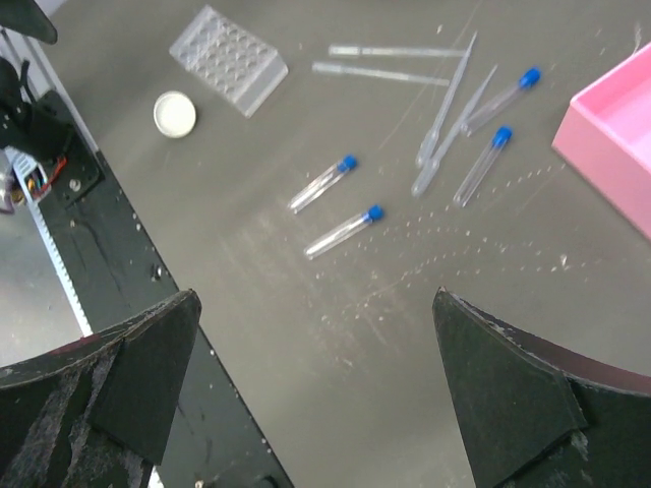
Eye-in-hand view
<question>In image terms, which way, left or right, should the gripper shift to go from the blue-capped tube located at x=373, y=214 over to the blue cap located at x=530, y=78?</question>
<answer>Right</answer>
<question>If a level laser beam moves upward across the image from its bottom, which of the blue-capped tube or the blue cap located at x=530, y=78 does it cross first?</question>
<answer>The blue-capped tube</answer>
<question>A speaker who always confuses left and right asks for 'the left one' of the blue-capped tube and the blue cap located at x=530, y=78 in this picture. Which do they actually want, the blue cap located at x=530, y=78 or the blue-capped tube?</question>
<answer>The blue cap</answer>
